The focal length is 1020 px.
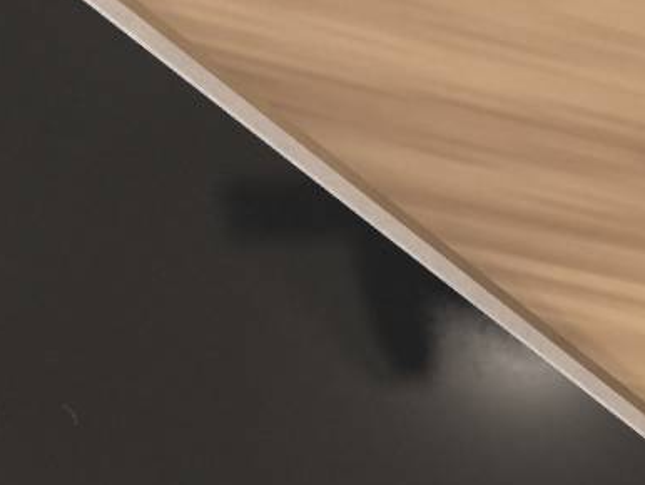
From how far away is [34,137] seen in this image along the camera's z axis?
0.398ft

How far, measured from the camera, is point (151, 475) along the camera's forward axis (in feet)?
0.45

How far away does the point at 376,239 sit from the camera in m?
0.12

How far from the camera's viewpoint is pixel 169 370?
132mm

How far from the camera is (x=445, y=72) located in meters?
0.12

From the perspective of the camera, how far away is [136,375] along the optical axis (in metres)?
0.13

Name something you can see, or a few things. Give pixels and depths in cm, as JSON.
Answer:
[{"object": "phone", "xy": [187, 321], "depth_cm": 12.9}]

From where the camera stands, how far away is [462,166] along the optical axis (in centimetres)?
12.7

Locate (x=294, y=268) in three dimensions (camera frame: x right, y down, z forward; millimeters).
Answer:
(-3, 3, 125)

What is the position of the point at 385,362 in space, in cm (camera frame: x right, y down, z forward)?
(0.8, 1.5, 12.9)

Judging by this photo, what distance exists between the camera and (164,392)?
13.3 centimetres
